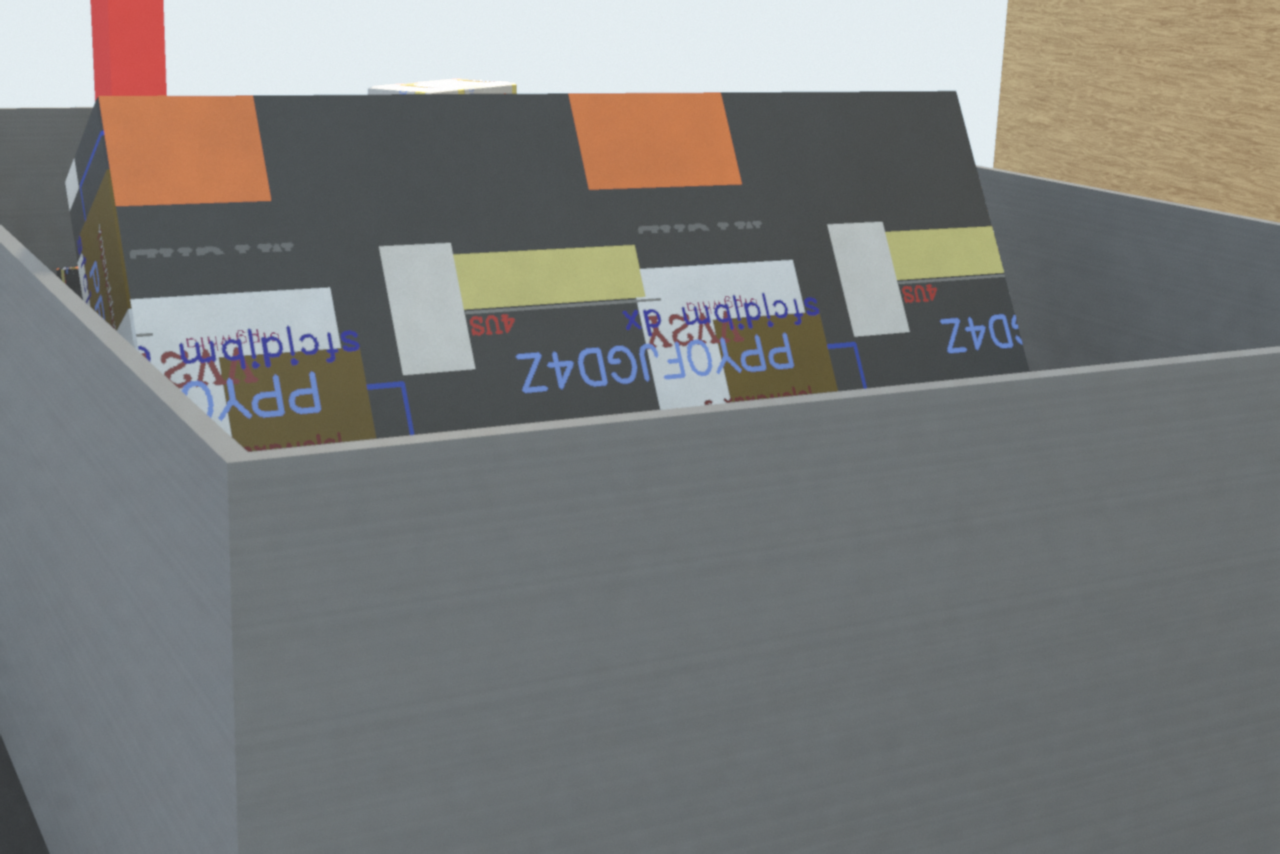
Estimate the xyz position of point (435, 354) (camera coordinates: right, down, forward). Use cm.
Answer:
(-6.0, -2.1, 51.5)

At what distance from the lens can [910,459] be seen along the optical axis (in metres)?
0.346

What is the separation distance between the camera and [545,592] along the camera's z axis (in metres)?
0.313

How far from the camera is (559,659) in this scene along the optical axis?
318 mm

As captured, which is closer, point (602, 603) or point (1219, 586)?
point (602, 603)

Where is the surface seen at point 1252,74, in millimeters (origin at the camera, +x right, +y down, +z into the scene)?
(1547, -890, 4418)

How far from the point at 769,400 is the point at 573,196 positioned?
0.768 feet

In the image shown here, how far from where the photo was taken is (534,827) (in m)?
0.325

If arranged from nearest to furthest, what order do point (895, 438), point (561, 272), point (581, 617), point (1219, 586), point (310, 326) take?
point (581, 617) → point (895, 438) → point (1219, 586) → point (310, 326) → point (561, 272)

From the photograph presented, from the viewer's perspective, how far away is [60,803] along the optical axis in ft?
1.531

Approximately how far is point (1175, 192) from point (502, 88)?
4.112m

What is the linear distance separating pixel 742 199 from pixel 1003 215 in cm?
17.3

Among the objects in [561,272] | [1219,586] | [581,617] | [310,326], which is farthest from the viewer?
[561,272]

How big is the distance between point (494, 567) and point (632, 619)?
1.23 inches

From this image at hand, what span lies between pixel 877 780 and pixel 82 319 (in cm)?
19.6

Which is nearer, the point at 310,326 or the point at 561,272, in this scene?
the point at 310,326

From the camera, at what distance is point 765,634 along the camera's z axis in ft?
1.114

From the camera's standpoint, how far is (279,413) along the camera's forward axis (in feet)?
1.606

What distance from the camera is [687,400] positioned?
548 mm

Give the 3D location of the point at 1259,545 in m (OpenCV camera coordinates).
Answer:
(0.142, 0.027, 0.402)

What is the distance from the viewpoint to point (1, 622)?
53.7cm

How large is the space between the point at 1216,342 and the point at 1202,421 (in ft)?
0.809
